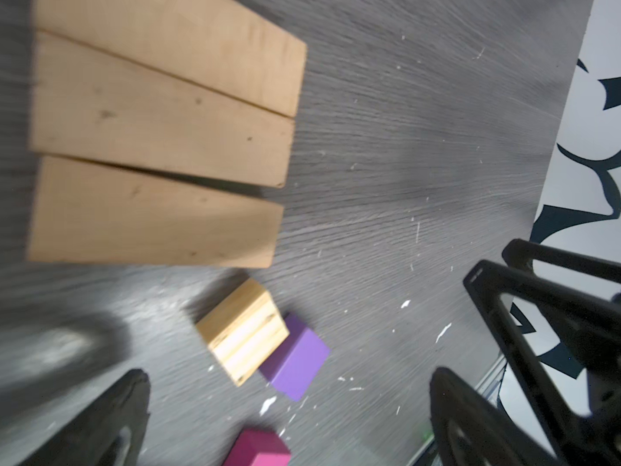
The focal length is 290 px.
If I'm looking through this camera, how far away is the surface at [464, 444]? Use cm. 8.7 centimetres
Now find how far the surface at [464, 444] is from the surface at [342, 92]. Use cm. 13.3 centimetres
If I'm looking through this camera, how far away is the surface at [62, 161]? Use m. 0.063 metres
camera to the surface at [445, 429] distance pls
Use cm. 9.4 centimetres
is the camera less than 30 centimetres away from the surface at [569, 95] no
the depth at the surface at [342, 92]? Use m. 0.141 metres
